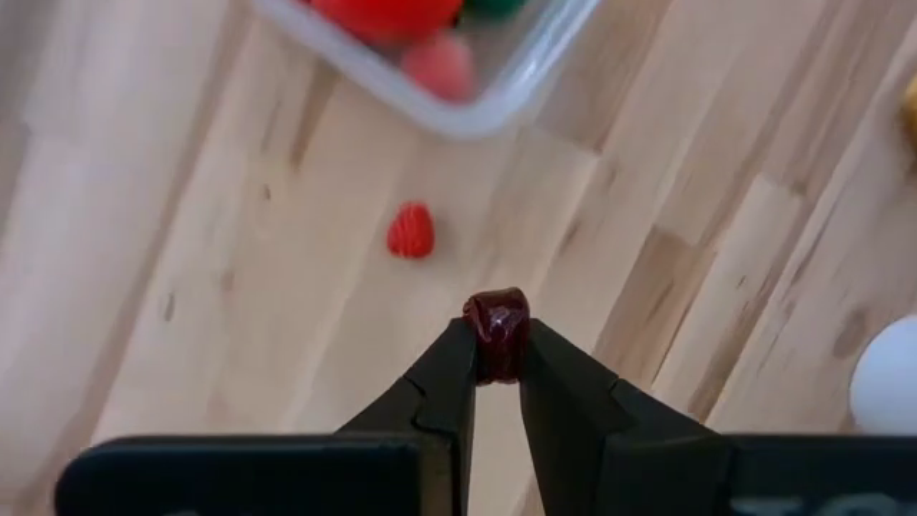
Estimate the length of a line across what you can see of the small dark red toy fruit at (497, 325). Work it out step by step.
Physical span: about 2.0 cm
Opposite edges: (493, 292), (504, 381)
Apparent span = sqrt((504 - 493)^2 + (381 - 292)^2) = 90 px
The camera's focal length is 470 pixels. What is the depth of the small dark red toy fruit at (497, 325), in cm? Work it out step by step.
Distance = focal length * physical span / apparent span = 470 * 2.0 / 90 = 10.4 cm
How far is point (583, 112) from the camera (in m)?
0.234
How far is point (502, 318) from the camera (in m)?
0.102
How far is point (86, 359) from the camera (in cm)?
21.6
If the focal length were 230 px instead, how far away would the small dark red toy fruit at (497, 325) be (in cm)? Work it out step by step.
Distance = focal length * physical span / apparent span = 230 * 2.0 / 90 = 5.1 cm
